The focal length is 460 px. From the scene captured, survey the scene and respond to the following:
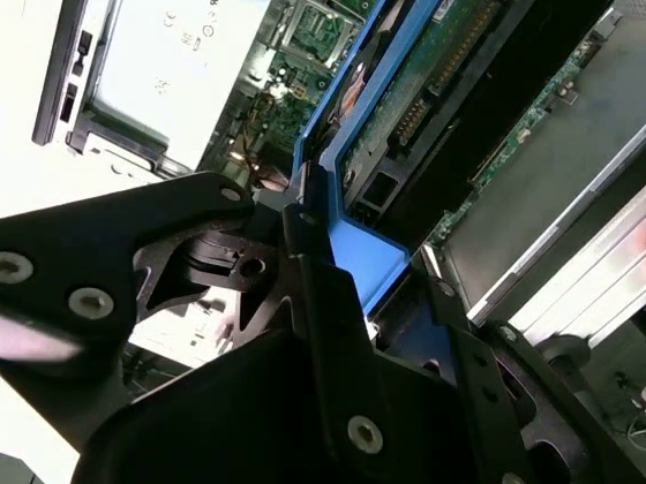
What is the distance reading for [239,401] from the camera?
0.069 metres

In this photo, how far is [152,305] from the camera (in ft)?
0.313

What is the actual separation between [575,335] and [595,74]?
0.340 metres

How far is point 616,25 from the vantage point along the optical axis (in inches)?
15.36

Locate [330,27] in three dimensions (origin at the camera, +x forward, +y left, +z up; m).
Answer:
(0.391, -0.006, 0.185)

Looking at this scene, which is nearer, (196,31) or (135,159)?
(196,31)

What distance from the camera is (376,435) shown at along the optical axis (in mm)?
67

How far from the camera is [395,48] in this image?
152 millimetres

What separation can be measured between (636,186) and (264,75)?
0.993 feet

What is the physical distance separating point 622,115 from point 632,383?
1764 millimetres

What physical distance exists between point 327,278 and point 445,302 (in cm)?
4.4

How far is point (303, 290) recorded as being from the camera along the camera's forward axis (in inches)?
3.50

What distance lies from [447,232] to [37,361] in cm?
45.8

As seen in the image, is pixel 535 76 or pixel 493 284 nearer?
pixel 535 76

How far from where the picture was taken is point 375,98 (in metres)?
0.155

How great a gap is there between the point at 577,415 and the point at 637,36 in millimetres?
381

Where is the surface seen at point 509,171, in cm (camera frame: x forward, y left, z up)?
(44.3, -18.1, 6.9)

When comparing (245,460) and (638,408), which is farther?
(638,408)

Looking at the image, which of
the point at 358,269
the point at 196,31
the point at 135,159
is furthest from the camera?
the point at 135,159

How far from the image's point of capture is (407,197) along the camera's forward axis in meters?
0.137

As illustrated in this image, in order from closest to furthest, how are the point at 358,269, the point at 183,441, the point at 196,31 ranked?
the point at 183,441 → the point at 358,269 → the point at 196,31

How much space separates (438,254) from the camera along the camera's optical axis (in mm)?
487

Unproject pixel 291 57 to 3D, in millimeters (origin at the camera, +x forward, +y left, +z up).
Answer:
(401, 28, 163)
